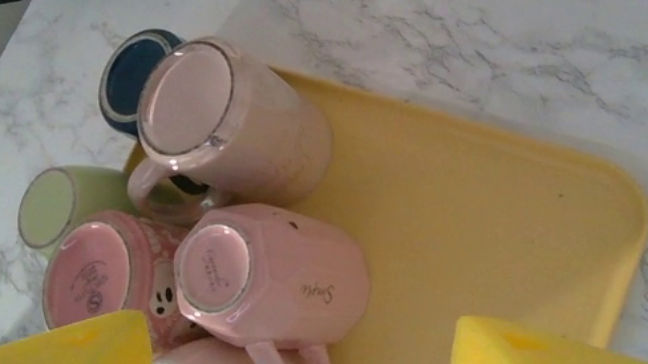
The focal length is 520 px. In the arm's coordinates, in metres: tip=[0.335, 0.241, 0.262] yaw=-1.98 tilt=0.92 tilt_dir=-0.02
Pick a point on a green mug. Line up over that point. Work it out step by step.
Green mug: at (60, 206)
Spot straight below the gripper: (498, 351)
Gap right in the picture: about -0.253 m
Gap up in the picture: about 0.090 m
Picture right, in the arm's axes = (cos(yaw), sin(yaw)) = (cos(-1.98), sin(-1.98)) = (-0.398, -0.917)
Picture up, in the arm's axes = (-sin(yaw), cos(yaw)) = (0.917, -0.398)
Move = gap right * picture right + gap up * picture up = -0.253 * (-0.398, -0.917) + 0.090 * (0.917, -0.398) = (0.183, 0.196) m
Target = tip + move = (0.335, 0.241) + (0.183, 0.196) = (0.518, 0.437) m
Length of the move = sqrt(0.183^2 + 0.196^2) = 0.268 m
Lined up before moving (within 0.02 m)? 0.268 >= 0.02, so no
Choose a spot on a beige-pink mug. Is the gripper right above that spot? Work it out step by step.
Beige-pink mug: at (226, 126)
Spot straight below the gripper: (498, 351)
Gap right in the picture: about -0.111 m
Gap up in the picture: about 0.114 m
Picture right, in the arm's axes = (cos(yaw), sin(yaw)) = (cos(-1.98), sin(-1.98)) = (-0.398, -0.917)
Picture up, in the arm's axes = (-sin(yaw), cos(yaw)) = (0.917, -0.398)
Move = gap right * picture right + gap up * picture up = -0.111 * (-0.398, -0.917) + 0.114 * (0.917, -0.398) = (0.149, 0.056) m
Target = tip + move = (0.335, 0.241) + (0.149, 0.056) = (0.484, 0.297) m
Length of the move = sqrt(0.149^2 + 0.056^2) = 0.159 m
Lined up (within 0.02 m)? 0.159 >= 0.02, so no
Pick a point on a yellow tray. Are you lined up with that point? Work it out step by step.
Yellow tray: at (511, 212)
Spot straight below the gripper: (498, 351)
Gap right in the picture: about 0.019 m
Gap up in the picture: about 0.077 m
Picture right, in the arm's axes = (cos(yaw), sin(yaw)) = (cos(-1.98), sin(-1.98)) = (-0.398, -0.917)
Picture up, in the arm's axes = (-sin(yaw), cos(yaw)) = (0.917, -0.398)
Move = gap right * picture right + gap up * picture up = 0.019 * (-0.398, -0.917) + 0.077 * (0.917, -0.398) = (0.063, -0.048) m
Target = tip + move = (0.335, 0.241) + (0.063, -0.048) = (0.398, 0.193) m
Length of the move = sqrt(0.063^2 + (-0.048)^2) = 0.079 m
Lined up (within 0.02 m)? 0.079 >= 0.02, so no
